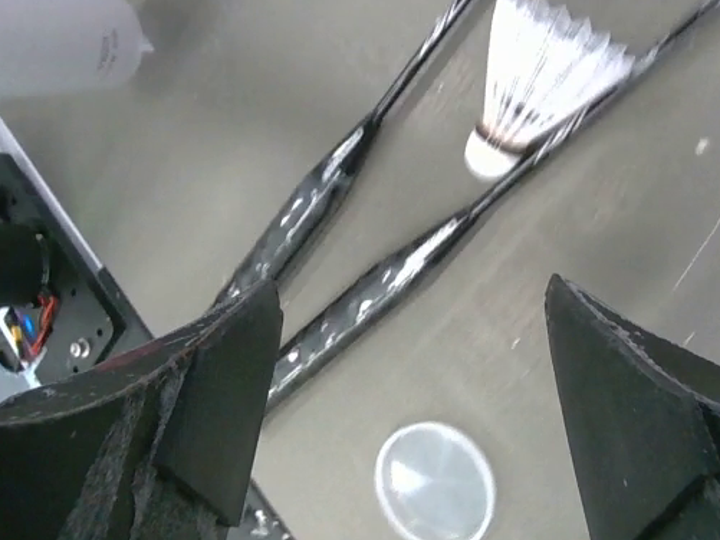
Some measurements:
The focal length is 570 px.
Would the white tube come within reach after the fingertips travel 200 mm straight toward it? nope
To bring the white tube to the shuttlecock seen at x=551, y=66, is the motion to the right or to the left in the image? right
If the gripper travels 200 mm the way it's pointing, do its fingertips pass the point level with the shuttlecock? yep
